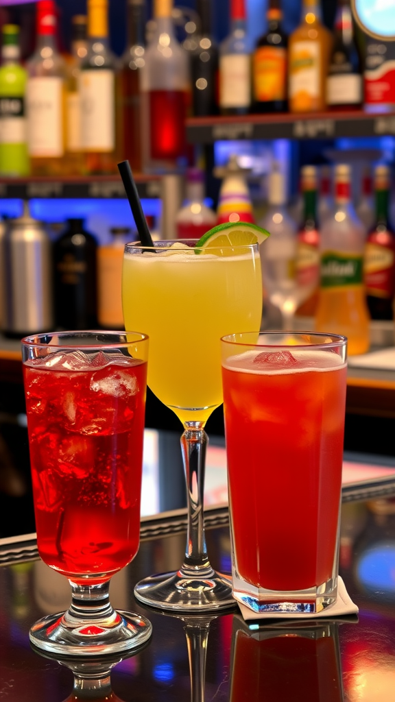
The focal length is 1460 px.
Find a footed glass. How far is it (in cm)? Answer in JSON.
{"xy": [86, 477], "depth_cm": 76.5}
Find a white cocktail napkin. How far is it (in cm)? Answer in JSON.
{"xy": [326, 613], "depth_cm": 79.7}
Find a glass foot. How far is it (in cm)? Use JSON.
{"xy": [90, 634], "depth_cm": 76.8}
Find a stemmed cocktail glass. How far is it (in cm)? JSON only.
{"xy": [190, 376], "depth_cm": 89.9}
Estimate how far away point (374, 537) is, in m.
0.938
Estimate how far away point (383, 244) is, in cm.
211.2
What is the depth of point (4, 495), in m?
1.127
